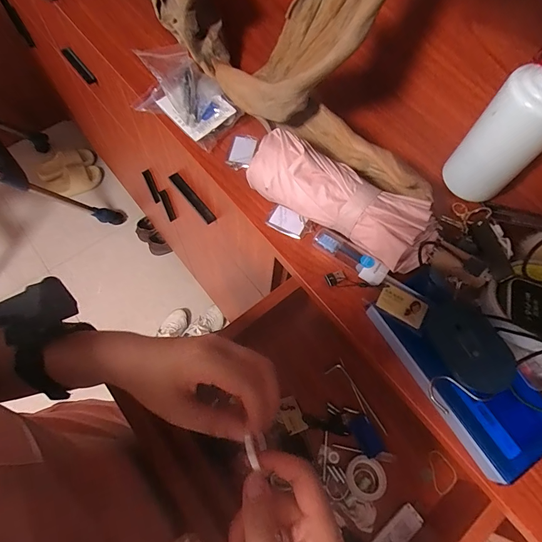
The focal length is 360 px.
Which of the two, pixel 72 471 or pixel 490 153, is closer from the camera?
pixel 72 471

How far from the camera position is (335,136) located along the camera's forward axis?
448 mm

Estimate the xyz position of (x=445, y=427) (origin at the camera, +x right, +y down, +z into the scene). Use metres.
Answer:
(0.178, 0.160, 0.367)

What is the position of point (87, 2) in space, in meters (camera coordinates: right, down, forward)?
(-0.309, -0.454, 0.604)

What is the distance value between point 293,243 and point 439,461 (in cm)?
35.8

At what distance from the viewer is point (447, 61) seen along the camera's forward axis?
46.1 centimetres

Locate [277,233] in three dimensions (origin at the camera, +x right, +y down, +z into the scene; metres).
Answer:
(0.008, -0.047, 0.444)

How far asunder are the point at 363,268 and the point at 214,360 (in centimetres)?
22.3

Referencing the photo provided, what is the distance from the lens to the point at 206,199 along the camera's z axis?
56.1 centimetres

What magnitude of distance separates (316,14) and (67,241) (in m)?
1.37

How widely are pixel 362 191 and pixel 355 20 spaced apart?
0.559 ft

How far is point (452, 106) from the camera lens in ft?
1.58

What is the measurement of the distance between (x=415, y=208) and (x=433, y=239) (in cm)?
3.9

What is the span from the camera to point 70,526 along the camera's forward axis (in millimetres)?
222

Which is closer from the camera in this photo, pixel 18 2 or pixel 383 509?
pixel 383 509

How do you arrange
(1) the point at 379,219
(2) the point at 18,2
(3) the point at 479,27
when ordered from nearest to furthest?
(1) the point at 379,219, (3) the point at 479,27, (2) the point at 18,2

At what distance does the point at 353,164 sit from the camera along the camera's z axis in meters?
0.44

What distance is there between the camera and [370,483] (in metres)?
0.47

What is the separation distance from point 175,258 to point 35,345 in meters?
1.16

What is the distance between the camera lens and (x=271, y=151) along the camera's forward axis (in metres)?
0.41

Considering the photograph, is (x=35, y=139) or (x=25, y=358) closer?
(x=25, y=358)

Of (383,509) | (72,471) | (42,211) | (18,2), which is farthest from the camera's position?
(42,211)

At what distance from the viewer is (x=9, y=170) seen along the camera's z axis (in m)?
1.28
